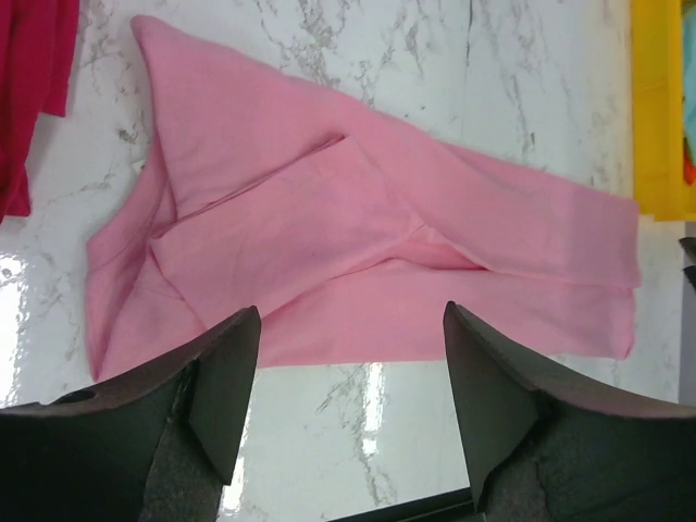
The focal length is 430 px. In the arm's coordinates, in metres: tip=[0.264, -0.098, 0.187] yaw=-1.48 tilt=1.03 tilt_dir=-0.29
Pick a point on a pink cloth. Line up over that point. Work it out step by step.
Pink cloth: pixel (284, 198)
Going straight down, the gripper lands at: (222, 297)
Offset right in the image ≈ 0.048 m
Offset up in the image ≈ 0.075 m
Image right, in the arm's axes = (cos(yaw), sin(yaw)) = (cos(-1.48), sin(-1.48)) = (0.091, -0.996)
Image up, in the arm's axes = (-sin(yaw), cos(yaw)) = (0.996, 0.091)
Move = offset right * image right + offset up * image up = 0.048 * (0.091, -0.996) + 0.075 * (0.996, 0.091) = (0.079, -0.041) m
Goal = tip + move = (0.264, -0.098) + (0.079, -0.041) = (0.343, -0.139) m
Distance to move = sqrt(0.079^2 + (-0.041)^2) = 0.089 m
Lined up before the move (within 0.02 m)? 0.089 >= 0.02, so no
